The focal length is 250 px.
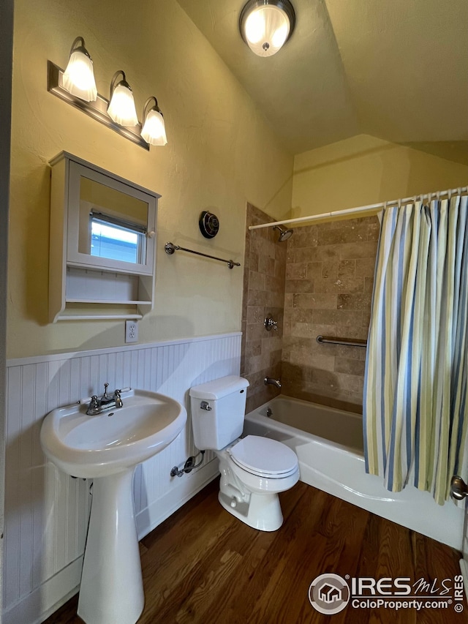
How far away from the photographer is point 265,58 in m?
1.63

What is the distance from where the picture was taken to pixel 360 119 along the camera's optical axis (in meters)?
2.14

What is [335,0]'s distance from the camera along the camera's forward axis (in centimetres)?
125

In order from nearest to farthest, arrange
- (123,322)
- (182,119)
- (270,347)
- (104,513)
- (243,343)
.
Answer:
(104,513) → (123,322) → (182,119) → (243,343) → (270,347)

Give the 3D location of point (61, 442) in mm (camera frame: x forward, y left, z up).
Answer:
(832, 568, -432)

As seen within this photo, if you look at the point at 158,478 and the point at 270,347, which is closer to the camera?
the point at 158,478

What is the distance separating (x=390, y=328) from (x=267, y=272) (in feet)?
3.81

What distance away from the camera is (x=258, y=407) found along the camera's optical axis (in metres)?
2.30

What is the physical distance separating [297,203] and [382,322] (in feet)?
5.61

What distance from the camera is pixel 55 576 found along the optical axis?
3.48 feet

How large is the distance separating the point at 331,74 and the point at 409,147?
0.96 meters

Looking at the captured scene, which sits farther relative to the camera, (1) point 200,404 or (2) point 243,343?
(2) point 243,343

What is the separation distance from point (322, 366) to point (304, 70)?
2326 mm

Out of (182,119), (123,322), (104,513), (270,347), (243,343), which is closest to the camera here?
(104,513)

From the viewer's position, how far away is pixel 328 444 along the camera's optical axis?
69.2 inches

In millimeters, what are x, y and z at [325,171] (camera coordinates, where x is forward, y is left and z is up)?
(2523, -919, 1406)

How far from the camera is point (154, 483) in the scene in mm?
1448

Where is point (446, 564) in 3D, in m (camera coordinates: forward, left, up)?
(1.32, -1.11, -1.32)

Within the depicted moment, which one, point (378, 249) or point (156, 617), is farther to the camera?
point (378, 249)

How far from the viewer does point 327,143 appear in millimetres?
2477

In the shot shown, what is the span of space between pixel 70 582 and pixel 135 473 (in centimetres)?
45

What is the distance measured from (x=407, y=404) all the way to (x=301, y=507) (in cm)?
96

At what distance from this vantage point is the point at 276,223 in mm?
1977
